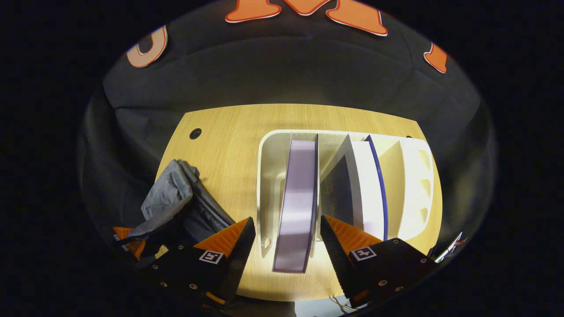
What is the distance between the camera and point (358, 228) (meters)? 0.110 m
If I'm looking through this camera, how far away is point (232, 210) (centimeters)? 33.7 cm
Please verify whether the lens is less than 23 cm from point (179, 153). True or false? False
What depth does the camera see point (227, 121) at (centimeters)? 47.0 cm
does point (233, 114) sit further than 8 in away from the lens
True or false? True
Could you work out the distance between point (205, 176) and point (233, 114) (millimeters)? 279 mm
